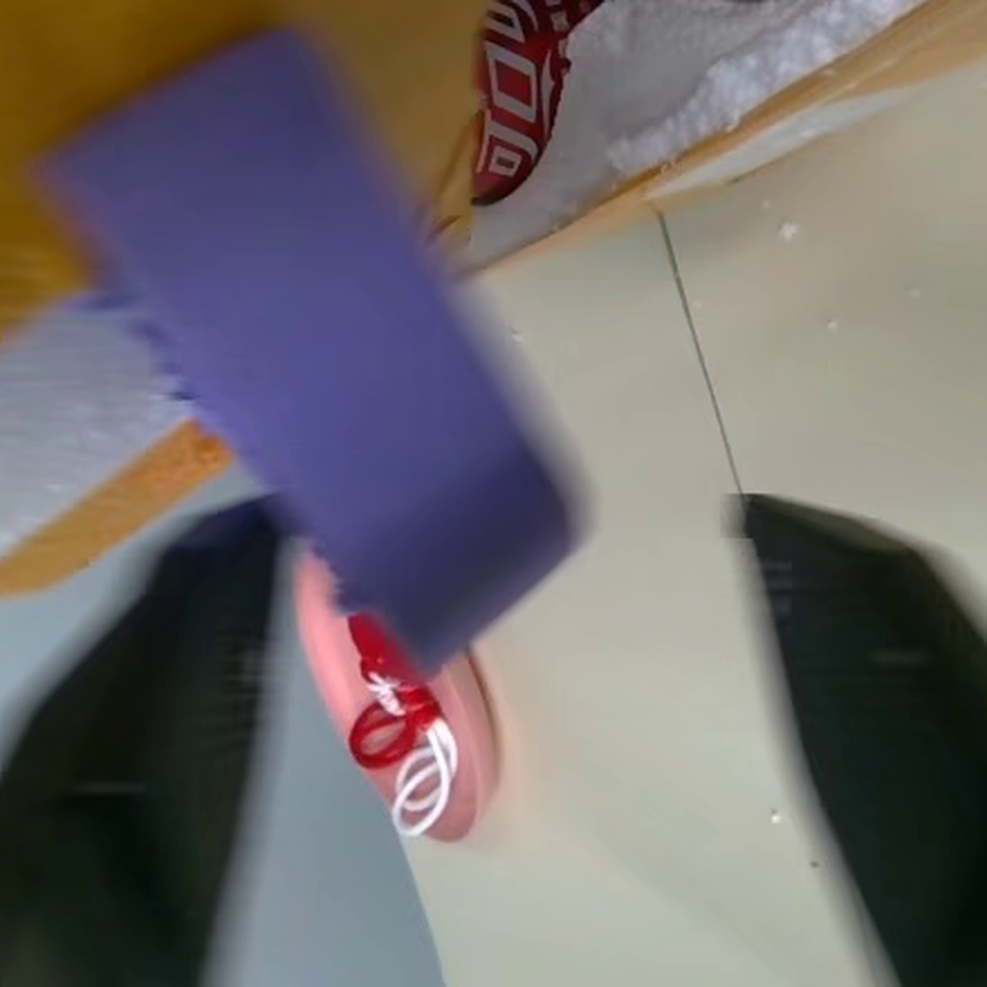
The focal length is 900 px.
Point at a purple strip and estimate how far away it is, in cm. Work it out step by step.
Location: (308, 337)
Edges: (165, 88), (491, 620)
Size in the image = sqrt((491 - 165)**2 + (620 - 88)**2) = 624 px
Physical size ~ 5.2 cm
Depth = focal length * physical size / size in the image = 900 * 5.2 / 624 = 7.5 cm
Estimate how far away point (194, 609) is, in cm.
7.7
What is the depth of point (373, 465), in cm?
7.5
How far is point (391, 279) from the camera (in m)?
0.071
